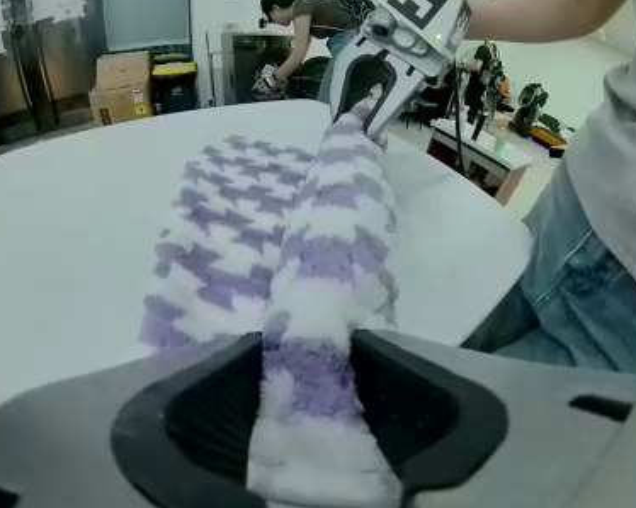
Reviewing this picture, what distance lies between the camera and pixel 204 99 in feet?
7.749

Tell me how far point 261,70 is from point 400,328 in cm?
258.5

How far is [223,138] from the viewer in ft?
1.239

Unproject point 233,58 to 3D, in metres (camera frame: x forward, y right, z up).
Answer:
(1.803, -0.752, 1.712)

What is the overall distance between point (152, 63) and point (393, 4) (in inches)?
121.20

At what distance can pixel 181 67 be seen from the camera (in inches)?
79.48

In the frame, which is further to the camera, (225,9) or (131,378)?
(225,9)

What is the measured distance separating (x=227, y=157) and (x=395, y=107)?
233mm

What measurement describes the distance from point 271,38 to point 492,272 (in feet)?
8.329

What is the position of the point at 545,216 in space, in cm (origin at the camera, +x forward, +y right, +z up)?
(25.0, 27.1, 3.3)

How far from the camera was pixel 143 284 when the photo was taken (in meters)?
0.179

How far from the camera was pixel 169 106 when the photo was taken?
2.127m

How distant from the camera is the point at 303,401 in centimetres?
9.7

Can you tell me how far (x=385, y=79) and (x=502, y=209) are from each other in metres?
0.257

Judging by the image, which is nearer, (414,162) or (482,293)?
(482,293)

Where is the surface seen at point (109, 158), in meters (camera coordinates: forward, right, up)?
(0.302, -0.314, 0.131)

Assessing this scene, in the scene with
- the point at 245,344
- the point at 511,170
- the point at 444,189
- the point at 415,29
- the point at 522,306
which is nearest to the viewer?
the point at 245,344

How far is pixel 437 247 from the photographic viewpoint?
26.9 centimetres

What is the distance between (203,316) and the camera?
171mm

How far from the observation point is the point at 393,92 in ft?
0.802

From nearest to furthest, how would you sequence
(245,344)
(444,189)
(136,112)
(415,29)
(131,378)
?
(131,378) → (245,344) → (415,29) → (444,189) → (136,112)

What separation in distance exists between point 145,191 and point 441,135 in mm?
1999

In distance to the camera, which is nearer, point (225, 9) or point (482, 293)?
point (482, 293)
